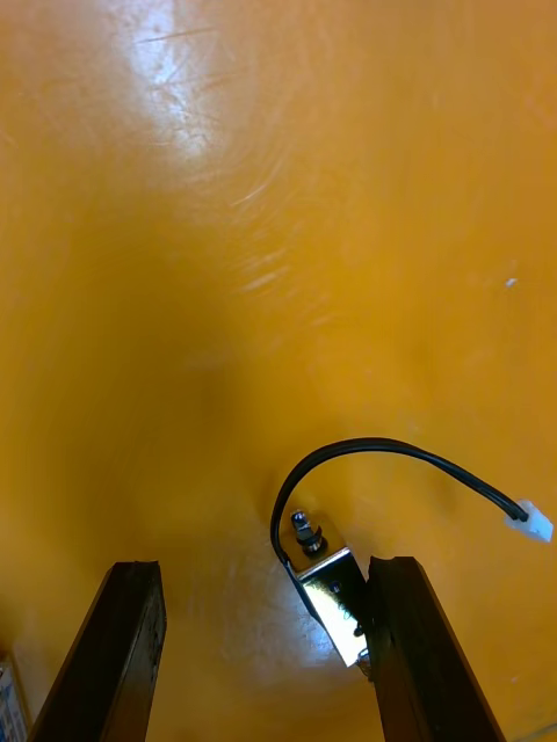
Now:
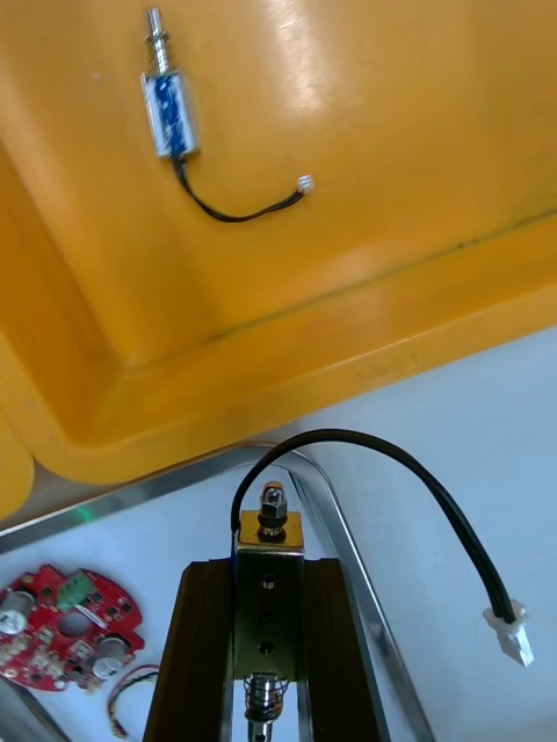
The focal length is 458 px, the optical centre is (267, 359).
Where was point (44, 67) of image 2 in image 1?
out of view
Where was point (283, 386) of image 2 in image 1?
out of view
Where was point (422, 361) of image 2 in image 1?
out of view
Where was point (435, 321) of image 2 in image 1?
out of view
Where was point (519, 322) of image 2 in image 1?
out of view
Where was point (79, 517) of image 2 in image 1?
out of view
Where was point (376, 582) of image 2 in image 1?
out of view
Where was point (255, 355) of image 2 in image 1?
out of view
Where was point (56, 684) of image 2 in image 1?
out of view
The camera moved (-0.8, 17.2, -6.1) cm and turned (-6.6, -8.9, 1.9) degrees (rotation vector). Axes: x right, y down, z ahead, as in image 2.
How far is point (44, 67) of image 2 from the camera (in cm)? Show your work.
Match in image 1: out of view, so can't triangulate
Depth ≈ 17.8 cm
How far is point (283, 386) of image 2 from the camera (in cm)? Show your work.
Match in image 1: out of view, so can't triangulate
Depth ≈ 16.1 cm
